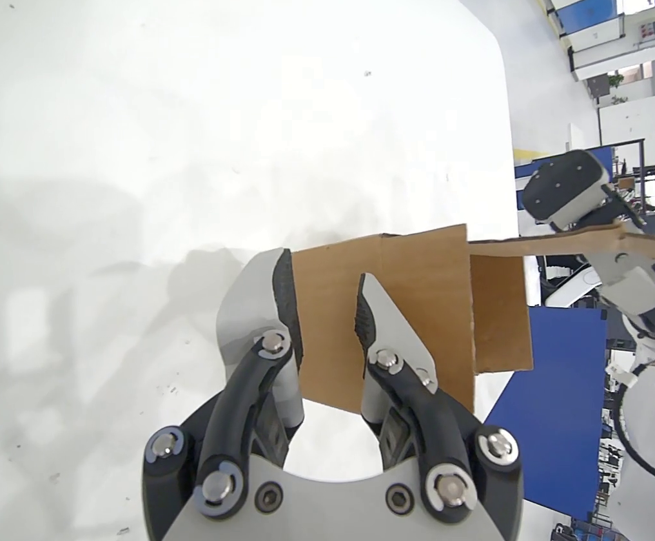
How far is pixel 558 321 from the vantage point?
89.8 centimetres

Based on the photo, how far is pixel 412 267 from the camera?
126mm

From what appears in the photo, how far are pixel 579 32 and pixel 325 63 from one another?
21.840ft

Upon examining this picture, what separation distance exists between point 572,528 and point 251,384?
770.9 cm

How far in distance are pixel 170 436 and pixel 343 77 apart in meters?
0.255

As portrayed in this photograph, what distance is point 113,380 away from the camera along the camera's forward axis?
0.128 meters

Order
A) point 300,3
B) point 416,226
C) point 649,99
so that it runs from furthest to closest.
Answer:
point 649,99 → point 416,226 → point 300,3

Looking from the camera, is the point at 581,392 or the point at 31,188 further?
the point at 581,392

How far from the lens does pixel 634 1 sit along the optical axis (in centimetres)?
390.1

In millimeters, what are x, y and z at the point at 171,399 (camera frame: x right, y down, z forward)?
(-75, 62, 145)

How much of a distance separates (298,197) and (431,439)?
0.547 feet

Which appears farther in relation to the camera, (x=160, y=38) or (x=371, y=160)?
(x=371, y=160)

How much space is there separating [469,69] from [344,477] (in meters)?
0.509

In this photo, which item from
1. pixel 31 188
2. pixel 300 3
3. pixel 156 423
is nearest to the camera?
pixel 31 188

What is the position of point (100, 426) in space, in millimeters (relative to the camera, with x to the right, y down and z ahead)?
(-96, 66, 124)

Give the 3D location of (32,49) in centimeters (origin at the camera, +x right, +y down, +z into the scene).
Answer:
(-11.3, -8.5, 11.1)

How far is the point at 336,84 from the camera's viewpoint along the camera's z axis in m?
0.232

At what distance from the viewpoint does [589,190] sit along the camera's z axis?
0.217 metres

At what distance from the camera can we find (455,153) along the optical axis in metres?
0.379

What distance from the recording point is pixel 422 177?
1.051ft

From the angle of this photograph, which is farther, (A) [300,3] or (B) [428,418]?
(A) [300,3]

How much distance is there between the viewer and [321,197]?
0.715ft

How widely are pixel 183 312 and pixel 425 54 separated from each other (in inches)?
14.07
